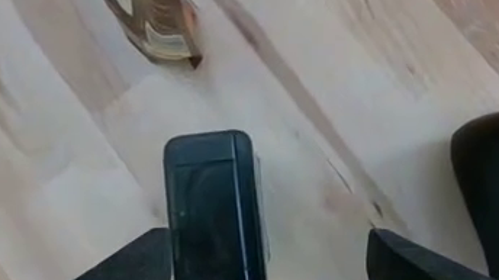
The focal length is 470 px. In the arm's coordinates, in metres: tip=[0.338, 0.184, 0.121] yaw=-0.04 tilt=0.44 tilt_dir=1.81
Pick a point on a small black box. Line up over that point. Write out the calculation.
Small black box: pixel (215, 212)
Where the gripper would land: (282, 222)
Error right in the picture ≈ -0.020 m
Error up in the picture ≈ 0.007 m
Picture right, in the arm's axes = (cos(yaw), sin(yaw)) = (cos(-0.04), sin(-0.04)) = (0.999, -0.040)
Picture up, in the arm's axes = (-sin(yaw), cos(yaw)) = (0.040, 0.999)
Move = error right · picture right + error up · picture up = -0.020 · (0.999, -0.040) + 0.007 · (0.040, 0.999) = (-0.020, 0.008) m
Target = tip + move = (0.338, 0.184) + (-0.020, 0.008) = (0.318, 0.192) m
Distance to move = √((-0.020)² + 0.008²) = 0.022 m
Already lined up (within 0.02 m)? 0.022 ≥ 0.02, so no
